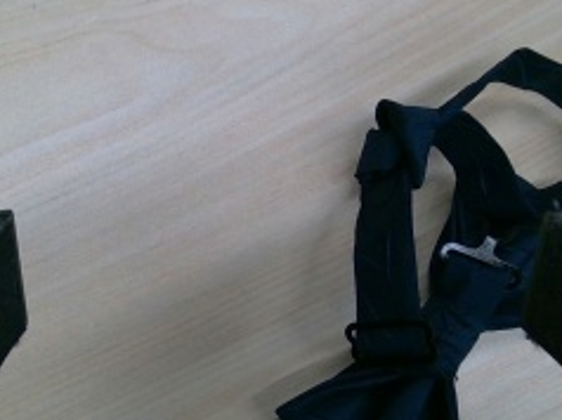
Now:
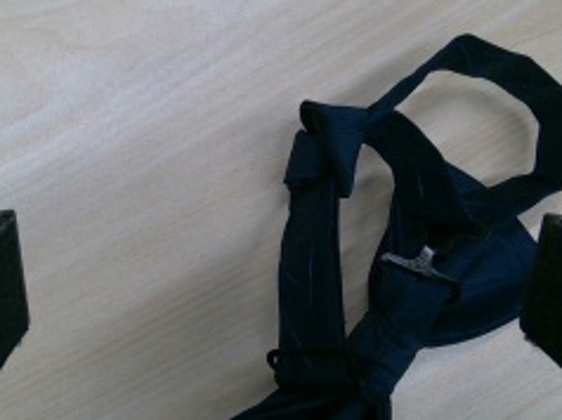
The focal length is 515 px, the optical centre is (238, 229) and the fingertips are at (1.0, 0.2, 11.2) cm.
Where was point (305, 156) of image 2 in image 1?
[379, 151]
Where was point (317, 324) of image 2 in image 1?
[395, 300]
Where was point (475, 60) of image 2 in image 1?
[529, 73]
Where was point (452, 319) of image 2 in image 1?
[512, 304]
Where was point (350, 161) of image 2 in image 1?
[423, 155]
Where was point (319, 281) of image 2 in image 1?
[397, 261]
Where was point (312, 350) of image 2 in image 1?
[392, 322]
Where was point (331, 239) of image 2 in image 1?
[407, 224]
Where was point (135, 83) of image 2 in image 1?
[217, 83]
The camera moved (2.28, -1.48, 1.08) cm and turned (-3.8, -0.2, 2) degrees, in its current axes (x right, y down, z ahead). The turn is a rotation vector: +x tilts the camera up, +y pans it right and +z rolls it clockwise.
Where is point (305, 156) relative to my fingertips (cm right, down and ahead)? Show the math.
In image 1: (379, 151)
Lens distortion: small
Without the rotation = (379, 151) rotated by (3.8, 0.2, -2) degrees = (379, 111)
Shift in x = 379 - 305 = 74 px
Pixels from centre = 379 - 238 = 141 px
Depth = (focal length × move right - pixels from centre × move ahead) / shift = (515 × 2.28 - 141 × 1.08) / 74 = (1174.2 - 152.28) / 74 = 1021.92 / 74 = 13.8 cm
Right of the camera = (x - centre x) × depth / focal length = (305 - 238) × 13.8 / 515 = 1.8 cm
Down from the camera = (y - centre y) × depth / focal length = (156 - 229) × 13.8 / 515 = -2.0 cm
From the fingertips = (right, down, depth) - fingertips = (1.8, -2.0, 13.8) - (1.0, 0.2, 11.2) = (0.8, -2.2, 2.6) cm
Between the fingers? no
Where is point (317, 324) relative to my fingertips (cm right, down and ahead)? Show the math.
In image 1: (395, 300)
Lens distortion: small
Without the rotation = (395, 300) rotated by (3.8, 0.2, -2) degrees = (398, 260)
Shift in x = 398 - 317 = 81 px
Pixels from centre = 398 - 238 = 160 px
Depth = (focal length × move right - pixels from centre × move ahead) / shift = (515 × 2.28 - 160 × 1.08) / 81 = (1174.2 - 172.8) / 81 = 1001.4 / 81 = 12.4 cm
Right of the camera = (x - centre x) × depth / focal length = (317 - 238) × 12.4 / 515 = 1.9 cm
Down from the camera = (y - centre y) × depth / focal length = (324 - 229) × 12.4 / 515 = 2.3 cm
From the fingertips = (right, down, depth) - fingertips = (1.9, 2.3, 12.4) - (1.0, 0.2, 11.2) = (0.9, 2.1, 1.2) cm
Between the fingers? no
